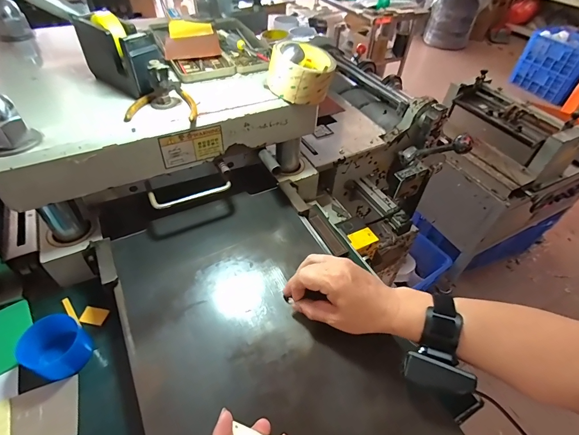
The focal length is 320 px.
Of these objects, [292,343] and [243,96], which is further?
[243,96]

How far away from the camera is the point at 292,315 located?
41.3 cm

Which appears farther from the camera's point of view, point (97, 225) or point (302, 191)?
point (302, 191)

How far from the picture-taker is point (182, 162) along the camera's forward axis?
457 millimetres

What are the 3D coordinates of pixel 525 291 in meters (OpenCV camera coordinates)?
(1.151, 0.359, 1.584)

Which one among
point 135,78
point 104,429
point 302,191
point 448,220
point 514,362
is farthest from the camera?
point 448,220

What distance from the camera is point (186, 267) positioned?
1.475 feet

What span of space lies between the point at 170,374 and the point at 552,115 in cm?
146.7

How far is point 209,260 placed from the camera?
45.9cm

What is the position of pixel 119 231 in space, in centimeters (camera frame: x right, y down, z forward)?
(-25.1, 2.0, 47.8)

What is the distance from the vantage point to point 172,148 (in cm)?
43.5

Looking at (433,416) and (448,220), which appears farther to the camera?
(448,220)

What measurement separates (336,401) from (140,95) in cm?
45.4

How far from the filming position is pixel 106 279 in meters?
0.42

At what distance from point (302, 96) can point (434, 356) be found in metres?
0.37

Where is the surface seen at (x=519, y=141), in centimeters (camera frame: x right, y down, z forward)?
(82.8, -27.3, 117.0)

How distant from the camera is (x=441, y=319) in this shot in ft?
1.12

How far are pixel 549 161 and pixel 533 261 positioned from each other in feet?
2.54

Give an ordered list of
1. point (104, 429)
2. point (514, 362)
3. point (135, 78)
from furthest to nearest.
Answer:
point (135, 78) → point (104, 429) → point (514, 362)

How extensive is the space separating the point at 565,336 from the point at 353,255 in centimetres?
29.7

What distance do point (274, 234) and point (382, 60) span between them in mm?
2256

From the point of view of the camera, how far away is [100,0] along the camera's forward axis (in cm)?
172.0

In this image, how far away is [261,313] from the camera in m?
0.41
